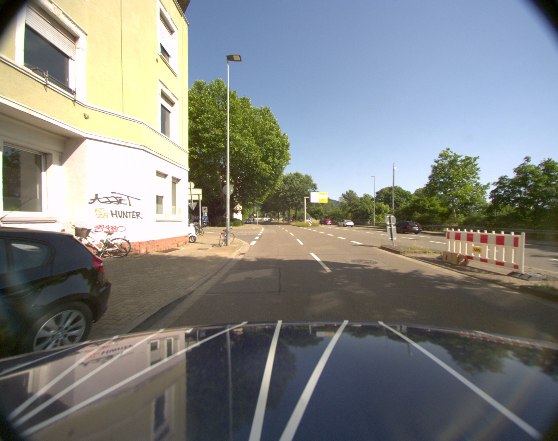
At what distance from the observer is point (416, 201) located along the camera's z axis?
104 feet

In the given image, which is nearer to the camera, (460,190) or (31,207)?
(31,207)

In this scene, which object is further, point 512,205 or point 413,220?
point 413,220

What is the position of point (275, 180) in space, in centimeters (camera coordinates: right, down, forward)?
(-83, -773, 3625)

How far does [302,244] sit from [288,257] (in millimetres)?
3920

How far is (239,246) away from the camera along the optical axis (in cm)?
1139

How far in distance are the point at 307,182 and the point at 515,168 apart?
1299 inches

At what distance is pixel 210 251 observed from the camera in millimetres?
9524

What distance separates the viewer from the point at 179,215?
10122 mm

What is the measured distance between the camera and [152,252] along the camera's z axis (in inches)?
317

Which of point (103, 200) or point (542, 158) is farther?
point (542, 158)

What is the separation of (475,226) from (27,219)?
31.3 metres

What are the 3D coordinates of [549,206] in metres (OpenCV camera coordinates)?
(23.23, -1.42, 16.87)

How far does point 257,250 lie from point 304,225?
2375 cm

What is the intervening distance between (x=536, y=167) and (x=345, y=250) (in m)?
21.3

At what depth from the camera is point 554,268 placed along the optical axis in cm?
631

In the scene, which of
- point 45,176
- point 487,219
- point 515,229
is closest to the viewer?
point 45,176

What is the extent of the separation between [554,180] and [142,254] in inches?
1192

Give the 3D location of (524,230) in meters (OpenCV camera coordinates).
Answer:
(20.21, 0.67, 16.19)

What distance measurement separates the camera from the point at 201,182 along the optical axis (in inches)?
1399

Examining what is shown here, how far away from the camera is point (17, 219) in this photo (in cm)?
555

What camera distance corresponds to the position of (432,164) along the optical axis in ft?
81.4

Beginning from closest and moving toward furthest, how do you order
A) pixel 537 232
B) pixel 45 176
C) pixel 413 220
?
pixel 45 176, pixel 537 232, pixel 413 220
